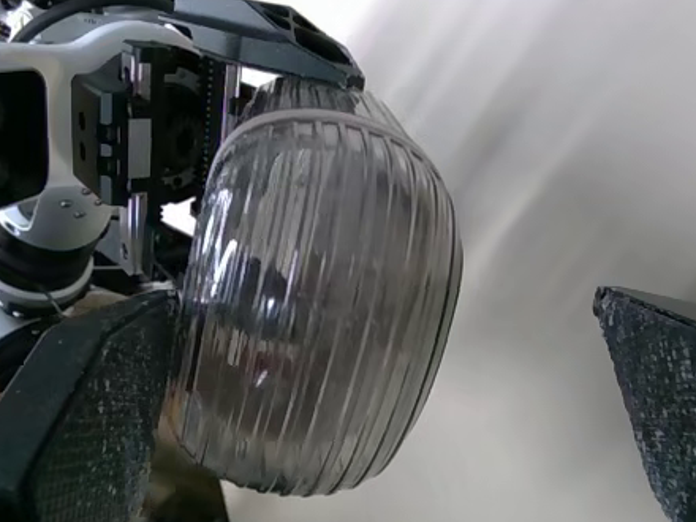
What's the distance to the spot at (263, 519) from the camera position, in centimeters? 27.3 cm.
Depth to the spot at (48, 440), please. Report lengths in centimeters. 5.9 cm.
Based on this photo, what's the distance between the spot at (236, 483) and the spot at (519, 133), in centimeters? 16.6 cm.
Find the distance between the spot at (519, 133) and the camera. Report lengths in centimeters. 22.7 cm.
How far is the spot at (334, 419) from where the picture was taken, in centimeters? 10.8 cm.
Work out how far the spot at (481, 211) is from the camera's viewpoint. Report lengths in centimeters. 23.0 cm.
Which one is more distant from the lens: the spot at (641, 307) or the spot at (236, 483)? The spot at (236, 483).
